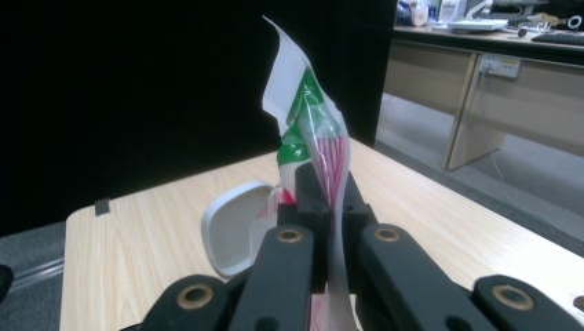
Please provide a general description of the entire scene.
A dark robotic gripper holds a plastic package with green, white and pinkish-red markings above a light wood-grain table. A pale, rounded object lies on the table to the left of the gripper, and a black surface stands behind the table. In the background at the right, a desk holding various items stands on a grey floor.
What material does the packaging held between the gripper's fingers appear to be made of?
The packaging appears to be made of thin, flexible plastic film.
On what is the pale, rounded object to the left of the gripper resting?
On the light wooden table
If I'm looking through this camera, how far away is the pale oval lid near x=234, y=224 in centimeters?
Close to 24.2 centimetres.
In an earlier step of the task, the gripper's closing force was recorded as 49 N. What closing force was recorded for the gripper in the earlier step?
49 N
